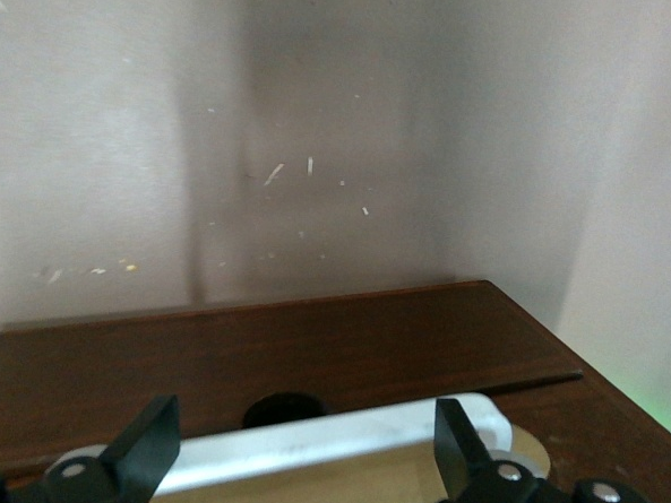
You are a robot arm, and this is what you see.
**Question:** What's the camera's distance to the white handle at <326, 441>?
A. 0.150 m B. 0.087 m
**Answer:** A.

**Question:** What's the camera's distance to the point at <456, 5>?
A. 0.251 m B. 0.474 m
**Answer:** A.

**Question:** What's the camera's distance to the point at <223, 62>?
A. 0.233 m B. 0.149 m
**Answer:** A.

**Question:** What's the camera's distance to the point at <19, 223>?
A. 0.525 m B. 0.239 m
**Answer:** B.

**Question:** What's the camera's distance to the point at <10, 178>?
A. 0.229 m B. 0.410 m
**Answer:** A.

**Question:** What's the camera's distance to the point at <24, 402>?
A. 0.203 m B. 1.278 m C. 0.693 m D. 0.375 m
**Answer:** A.

